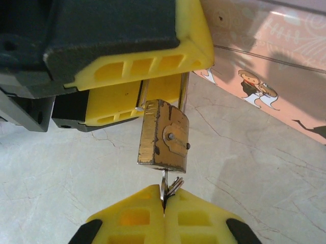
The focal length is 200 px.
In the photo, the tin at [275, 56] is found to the right of the gripper.
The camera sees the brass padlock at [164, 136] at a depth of 7.9 centimetres.
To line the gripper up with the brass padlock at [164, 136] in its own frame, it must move 3.3 centimetres up.
